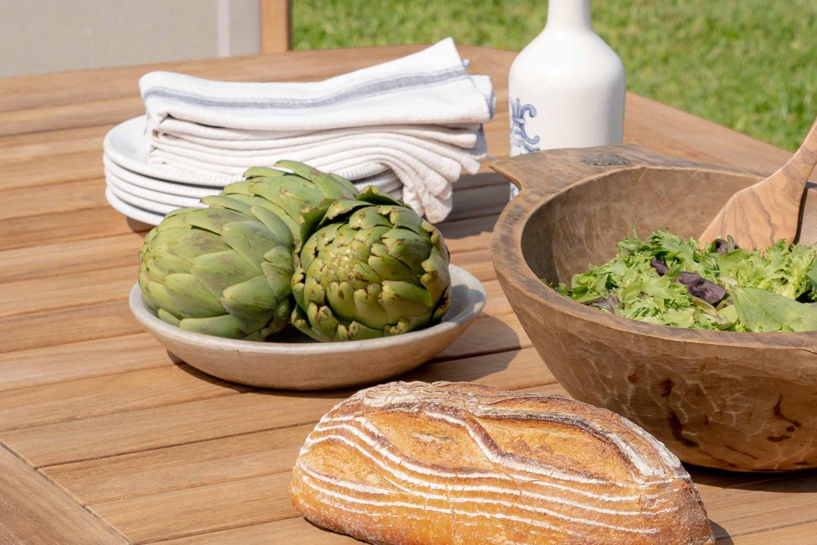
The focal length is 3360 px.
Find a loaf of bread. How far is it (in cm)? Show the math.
Position in the image: (504, 483)
Opposite edges: (300, 446), (709, 521)
Size in pixels = √((709 - 300)² + (521 - 446)²) = 416 px
True size ≈ 25.2 cm
Depth = focal length · true size / size in pixels = 3360 · 25.2 / 416 = 203.5 cm
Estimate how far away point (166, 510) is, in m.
2.137
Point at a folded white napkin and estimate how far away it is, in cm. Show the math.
Position in the image: (331, 123)
Opposite edges: (149, 128), (488, 119)
Size in pixels = √((488 - 149)² + (128 - 119)²) = 339 px
True size ≈ 25.8 cm
Depth = focal length · true size / size in pixels = 3360 · 25.8 / 339 = 255.7 cm
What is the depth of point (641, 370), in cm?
209.5
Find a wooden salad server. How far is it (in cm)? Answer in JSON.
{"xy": [790, 181], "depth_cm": 232.3}
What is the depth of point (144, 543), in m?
2.089
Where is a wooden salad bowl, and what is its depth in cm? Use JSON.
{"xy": [730, 367], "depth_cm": 206.0}
